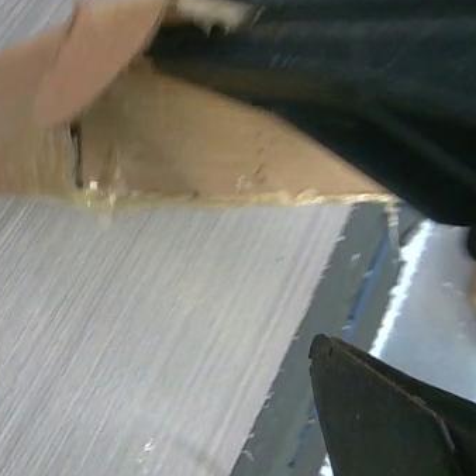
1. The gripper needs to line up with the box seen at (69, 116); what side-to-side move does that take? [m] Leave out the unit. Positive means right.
-0.013
